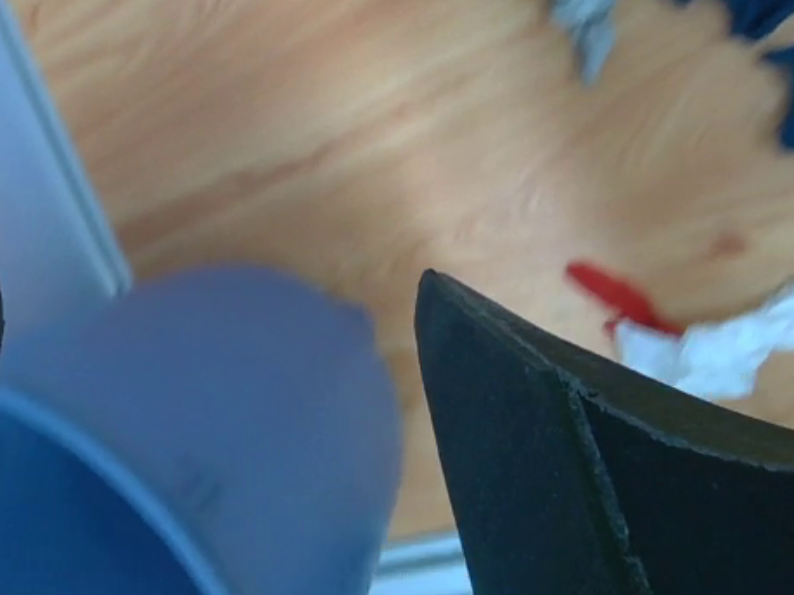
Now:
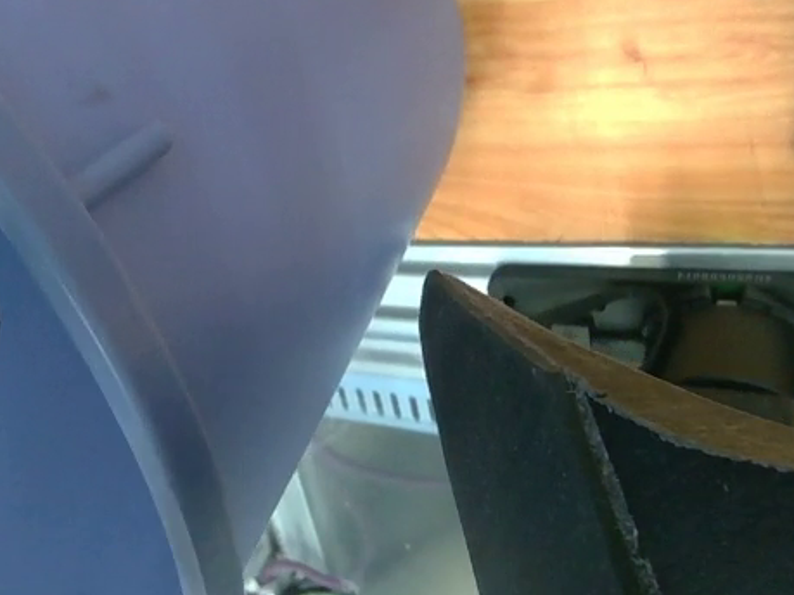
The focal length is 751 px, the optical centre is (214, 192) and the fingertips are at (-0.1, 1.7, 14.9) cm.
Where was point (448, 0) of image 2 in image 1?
[374, 359]
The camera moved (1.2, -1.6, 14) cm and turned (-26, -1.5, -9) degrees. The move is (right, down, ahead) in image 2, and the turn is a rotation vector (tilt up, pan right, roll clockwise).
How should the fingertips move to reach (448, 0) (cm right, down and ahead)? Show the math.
In image 1: (374, 359)
Lens distortion: small
Corrected for the turn = (374, 359) rotated by (26, 1.5, 9) degrees = (393, 39)
Shift in x = 393 − 448 = -55 px
Pixels from centre = 393 − 214 = 179 px
Depth = (focal length × move right − pixels from centre × move ahead) / shift = (751 × 1.2 − 179 × 14) / (-55) = (901.2 − 2506) / (-55) = -1604.8 / (-55) = 29.2 cm
Right of the camera = (x − centre x) × depth / focal length = (448 − 214) × 29.2 / 751 = 9.1 cm
Down from the camera = (y − centre y) × depth / focal length = (0 − 192) × 29.2 / 751 = -7.5 cm
Offset = (right, down, depth) − fingertips = (9.1, -7.5, 29.2) − (-0.1, 1.7, 14.9) = (9.2, -9.2, 14.3) cm
Between the fingers? no
